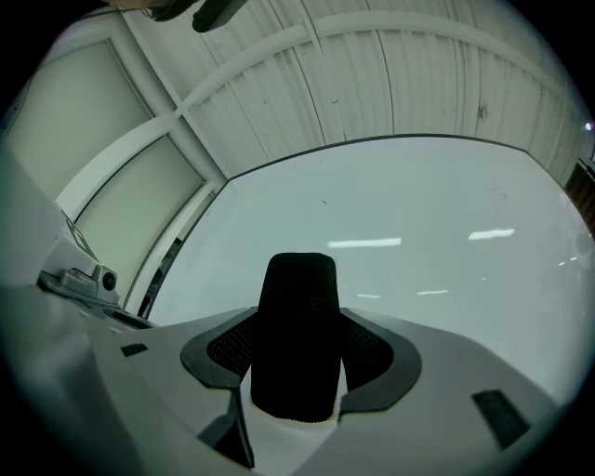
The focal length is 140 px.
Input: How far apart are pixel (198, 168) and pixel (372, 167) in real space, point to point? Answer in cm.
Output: about 177.7 cm
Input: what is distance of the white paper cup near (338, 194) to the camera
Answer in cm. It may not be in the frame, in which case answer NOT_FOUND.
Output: NOT_FOUND
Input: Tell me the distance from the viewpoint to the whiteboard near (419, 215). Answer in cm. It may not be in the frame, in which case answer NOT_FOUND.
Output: about 14.6 cm
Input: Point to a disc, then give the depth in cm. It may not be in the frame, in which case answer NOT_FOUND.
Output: NOT_FOUND
